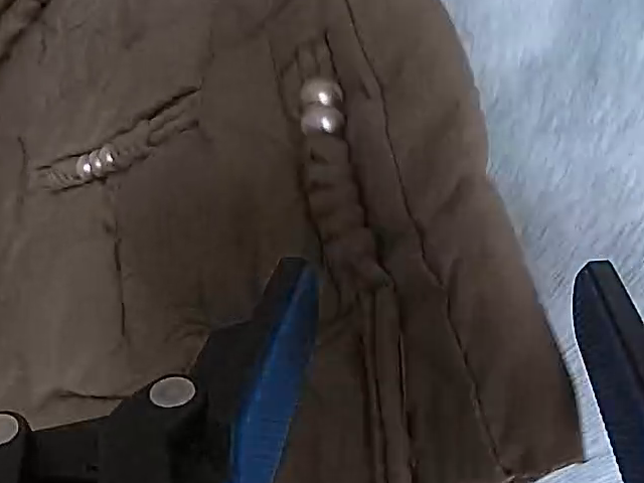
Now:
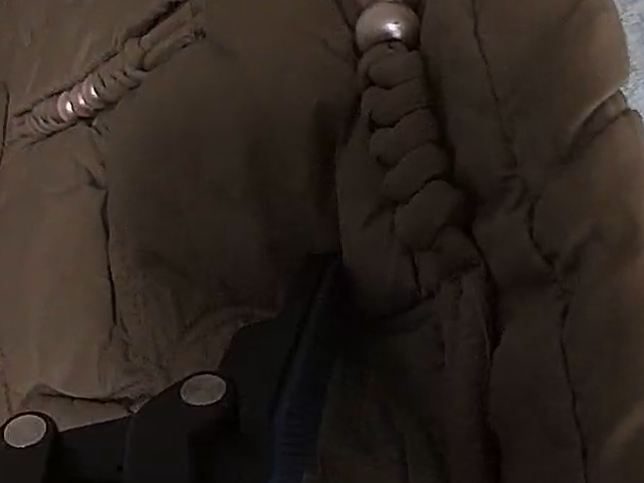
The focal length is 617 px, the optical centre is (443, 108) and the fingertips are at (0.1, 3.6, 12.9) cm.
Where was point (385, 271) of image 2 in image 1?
[323, 289]
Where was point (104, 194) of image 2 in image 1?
[116, 239]
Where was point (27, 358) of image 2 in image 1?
[47, 366]
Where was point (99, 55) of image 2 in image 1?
[113, 129]
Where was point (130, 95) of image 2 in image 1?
[139, 163]
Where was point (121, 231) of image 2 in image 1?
[130, 267]
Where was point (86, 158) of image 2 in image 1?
[101, 210]
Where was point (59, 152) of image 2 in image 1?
[78, 204]
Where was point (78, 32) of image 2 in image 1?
[94, 108]
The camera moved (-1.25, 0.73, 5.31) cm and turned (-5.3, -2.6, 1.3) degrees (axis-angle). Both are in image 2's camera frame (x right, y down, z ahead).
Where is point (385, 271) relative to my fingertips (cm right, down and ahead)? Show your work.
In image 1: (323, 289)
Lens distortion: too large to triangulate
Depth ≈ 10.1 cm
Right of the camera = (x - centre x) * depth / focal length = (385 - 443) * 10.1 / 617 = -0.9 cm
Down from the camera = (y - centre y) * depth / focal length = (271 - 108) * 10.1 / 617 = 2.7 cm
Offset = (right, down, depth) - fingertips = (-0.9, 2.7, 10.1) - (0.1, 3.6, 12.9) = (-1.0, -0.9, -2.8) cm
Would the fingertips close on that exact spot? maybe
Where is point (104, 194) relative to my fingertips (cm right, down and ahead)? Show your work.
In image 1: (116, 239)
Lens distortion: too large to triangulate
Depth ≈ 14.8 cm
Right of the camera ≈ -9.2 cm
Down from the camera ≈ 2.3 cm
Offset = (right, down, depth) - fingertips = (-9.2, 2.3, 14.8) - (0.1, 3.6, 12.9) = (-9.3, -1.3, 1.9) cm
Would the fingertips close on that exact spot? no
